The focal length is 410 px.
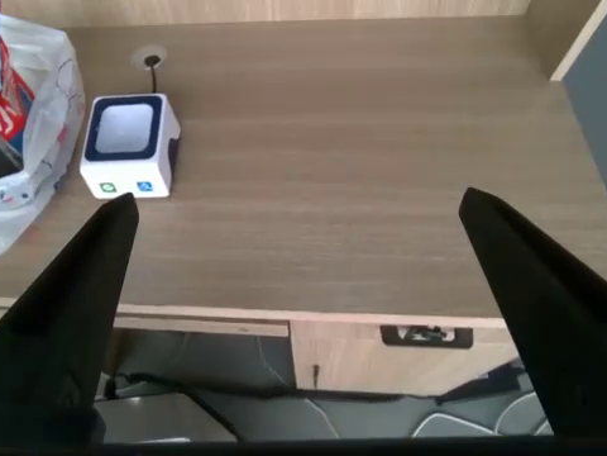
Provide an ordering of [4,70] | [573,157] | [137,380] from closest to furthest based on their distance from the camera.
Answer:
[4,70] → [573,157] → [137,380]

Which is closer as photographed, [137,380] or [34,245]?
[34,245]

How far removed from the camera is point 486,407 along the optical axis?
3.726 ft

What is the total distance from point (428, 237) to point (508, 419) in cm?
90.2

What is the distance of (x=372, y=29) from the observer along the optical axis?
0.654 m

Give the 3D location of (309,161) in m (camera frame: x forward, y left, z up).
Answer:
(0.526, -0.006, 0.084)

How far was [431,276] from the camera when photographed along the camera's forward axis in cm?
45.6

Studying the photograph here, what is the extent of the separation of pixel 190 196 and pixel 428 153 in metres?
0.302

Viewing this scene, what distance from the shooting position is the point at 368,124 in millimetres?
557

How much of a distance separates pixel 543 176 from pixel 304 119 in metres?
0.304

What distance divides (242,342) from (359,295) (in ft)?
2.416

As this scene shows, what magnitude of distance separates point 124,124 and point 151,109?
3.7cm

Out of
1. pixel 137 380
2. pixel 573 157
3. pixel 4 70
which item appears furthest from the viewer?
pixel 137 380

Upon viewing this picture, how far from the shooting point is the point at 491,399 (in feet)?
3.758

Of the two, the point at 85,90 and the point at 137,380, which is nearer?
the point at 85,90

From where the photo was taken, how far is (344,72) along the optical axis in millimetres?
606

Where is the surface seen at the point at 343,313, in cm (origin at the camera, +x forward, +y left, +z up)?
(43.3, -4.0, -8.8)

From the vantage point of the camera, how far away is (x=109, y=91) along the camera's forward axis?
582 mm

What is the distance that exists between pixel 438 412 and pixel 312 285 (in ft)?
2.895

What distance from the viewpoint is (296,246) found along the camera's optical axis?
467 mm

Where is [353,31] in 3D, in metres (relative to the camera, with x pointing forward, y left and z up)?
(0.653, -0.077, 0.308)

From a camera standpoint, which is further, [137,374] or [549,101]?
[137,374]

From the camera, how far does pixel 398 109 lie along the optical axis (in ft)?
1.879
